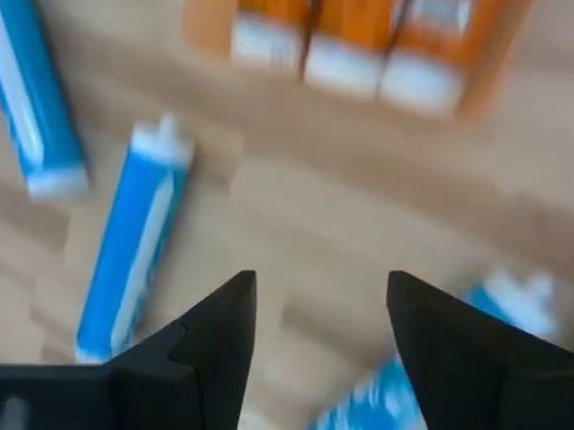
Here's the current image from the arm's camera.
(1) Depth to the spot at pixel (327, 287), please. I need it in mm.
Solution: 309 mm
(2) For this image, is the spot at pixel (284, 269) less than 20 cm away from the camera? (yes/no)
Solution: No
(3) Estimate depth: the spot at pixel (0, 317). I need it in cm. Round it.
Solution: 43 cm
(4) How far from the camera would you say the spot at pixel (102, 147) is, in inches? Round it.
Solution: 14 in
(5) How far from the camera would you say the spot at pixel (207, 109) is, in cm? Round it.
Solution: 31 cm
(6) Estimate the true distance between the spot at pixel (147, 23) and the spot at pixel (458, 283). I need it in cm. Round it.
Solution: 32 cm
